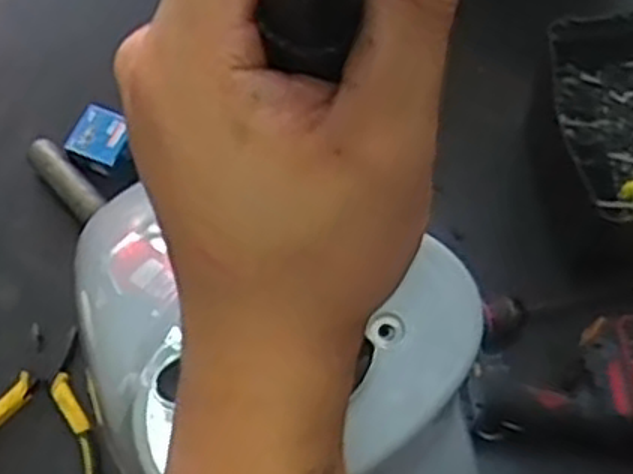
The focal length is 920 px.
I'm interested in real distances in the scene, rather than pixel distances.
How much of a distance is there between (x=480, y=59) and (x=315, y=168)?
88.0 cm

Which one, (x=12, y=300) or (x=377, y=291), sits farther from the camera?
(x=12, y=300)

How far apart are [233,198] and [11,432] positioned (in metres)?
0.748

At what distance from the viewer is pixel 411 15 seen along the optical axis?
0.211m

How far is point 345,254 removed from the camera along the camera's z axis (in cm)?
22.6

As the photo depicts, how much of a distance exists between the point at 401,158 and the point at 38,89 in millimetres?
885

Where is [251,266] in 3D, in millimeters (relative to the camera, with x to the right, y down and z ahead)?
(-16, 7, 228)

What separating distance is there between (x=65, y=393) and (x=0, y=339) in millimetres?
104

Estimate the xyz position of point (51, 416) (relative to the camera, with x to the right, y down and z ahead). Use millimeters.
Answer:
(-254, 172, 886)

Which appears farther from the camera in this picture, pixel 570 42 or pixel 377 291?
pixel 570 42

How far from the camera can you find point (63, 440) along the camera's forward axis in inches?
34.42

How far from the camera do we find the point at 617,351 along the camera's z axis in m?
0.830

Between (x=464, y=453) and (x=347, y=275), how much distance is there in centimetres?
46.8

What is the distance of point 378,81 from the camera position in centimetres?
21.4

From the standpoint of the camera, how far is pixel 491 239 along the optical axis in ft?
3.220

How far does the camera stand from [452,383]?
0.515 m

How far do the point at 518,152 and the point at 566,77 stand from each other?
10.3 centimetres

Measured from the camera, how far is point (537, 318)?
3.064 ft

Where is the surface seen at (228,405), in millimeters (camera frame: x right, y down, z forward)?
(-24, 46, 250)

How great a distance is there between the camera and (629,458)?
875mm

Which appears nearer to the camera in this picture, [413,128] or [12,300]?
[413,128]
